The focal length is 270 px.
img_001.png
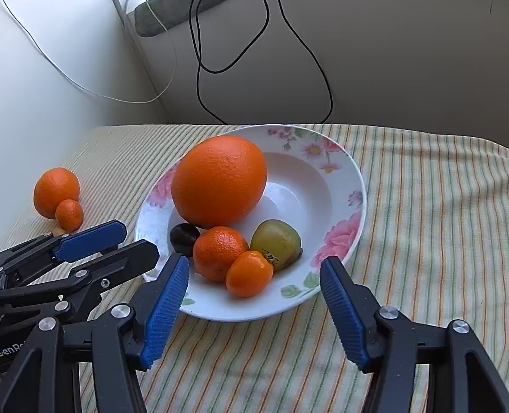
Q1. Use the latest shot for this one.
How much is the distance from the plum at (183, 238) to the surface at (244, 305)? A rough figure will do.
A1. Estimated: 0.07 m.

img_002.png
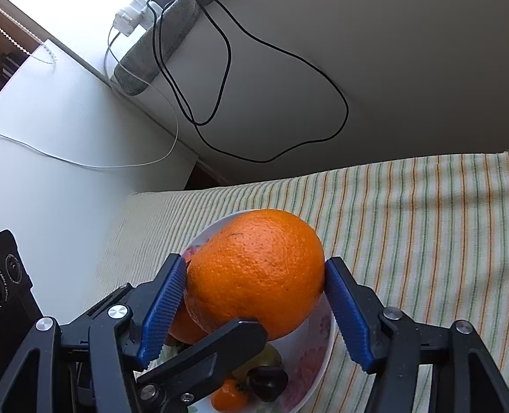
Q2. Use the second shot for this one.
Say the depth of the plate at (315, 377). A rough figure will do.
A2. It's 0.12 m away.

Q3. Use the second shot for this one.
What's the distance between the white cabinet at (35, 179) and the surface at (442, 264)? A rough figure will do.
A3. roughly 0.61 m

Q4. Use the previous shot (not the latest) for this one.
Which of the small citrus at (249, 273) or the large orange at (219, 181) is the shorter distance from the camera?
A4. The small citrus, by the look of it.

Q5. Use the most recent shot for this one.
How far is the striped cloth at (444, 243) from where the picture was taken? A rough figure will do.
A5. The striped cloth at (444, 243) sits about 0.13 m away.

